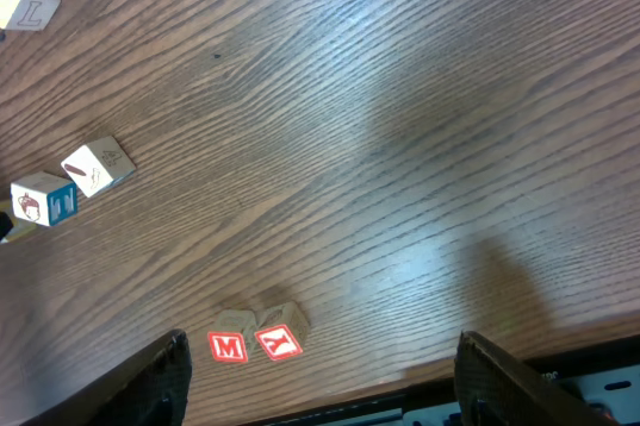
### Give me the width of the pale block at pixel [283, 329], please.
1.7 in.

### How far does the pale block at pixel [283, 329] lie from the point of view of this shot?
11.8 in.

